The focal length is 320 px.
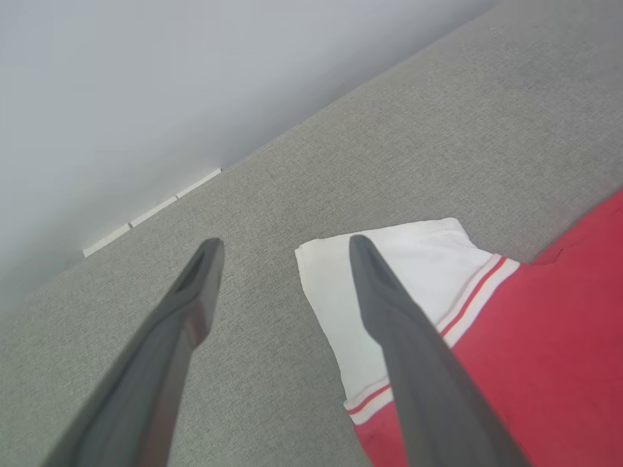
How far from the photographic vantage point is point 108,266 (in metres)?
0.310

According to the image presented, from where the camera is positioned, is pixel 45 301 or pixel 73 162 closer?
pixel 45 301

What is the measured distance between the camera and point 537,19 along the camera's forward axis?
14.62 inches

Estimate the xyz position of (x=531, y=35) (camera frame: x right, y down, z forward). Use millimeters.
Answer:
(260, -233, 360)

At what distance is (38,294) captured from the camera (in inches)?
12.18

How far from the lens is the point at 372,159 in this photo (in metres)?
0.315

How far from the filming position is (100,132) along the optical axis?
0.359m

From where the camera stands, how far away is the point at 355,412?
236 millimetres

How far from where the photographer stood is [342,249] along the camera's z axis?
11.05 inches

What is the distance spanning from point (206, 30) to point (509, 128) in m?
0.333

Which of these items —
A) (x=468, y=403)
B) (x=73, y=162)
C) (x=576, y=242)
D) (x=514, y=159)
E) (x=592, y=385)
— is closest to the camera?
(x=468, y=403)

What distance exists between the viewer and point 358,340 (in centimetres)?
25.2

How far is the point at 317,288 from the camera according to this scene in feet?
0.887

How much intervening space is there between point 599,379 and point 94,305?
42.4cm

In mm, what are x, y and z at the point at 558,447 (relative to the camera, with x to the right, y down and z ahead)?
(170, 147, 215)

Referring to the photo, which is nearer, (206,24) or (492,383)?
(492,383)

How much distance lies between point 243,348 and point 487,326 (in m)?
0.193

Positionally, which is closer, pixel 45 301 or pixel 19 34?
pixel 19 34

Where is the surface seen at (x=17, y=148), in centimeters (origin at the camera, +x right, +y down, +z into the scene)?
(-31.9, -9.2, 32.0)

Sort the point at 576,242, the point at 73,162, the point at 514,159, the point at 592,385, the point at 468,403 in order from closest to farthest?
1. the point at 468,403
2. the point at 592,385
3. the point at 576,242
4. the point at 514,159
5. the point at 73,162

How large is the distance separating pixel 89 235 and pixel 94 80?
0.260 m

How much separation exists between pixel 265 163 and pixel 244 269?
0.118 meters

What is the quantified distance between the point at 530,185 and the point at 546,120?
80 mm
